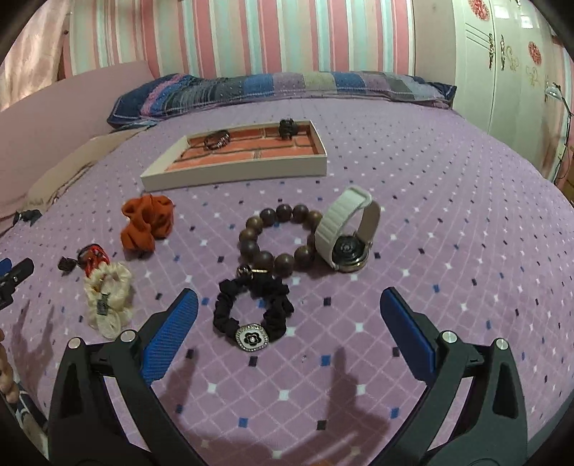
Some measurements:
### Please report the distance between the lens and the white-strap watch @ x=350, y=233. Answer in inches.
9.3

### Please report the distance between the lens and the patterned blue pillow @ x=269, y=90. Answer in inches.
39.2

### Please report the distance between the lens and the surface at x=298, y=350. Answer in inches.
5.7

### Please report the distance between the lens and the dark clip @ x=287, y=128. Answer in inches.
18.5

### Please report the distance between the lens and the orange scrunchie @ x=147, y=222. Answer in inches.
8.4

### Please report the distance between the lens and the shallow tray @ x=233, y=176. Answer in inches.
13.4

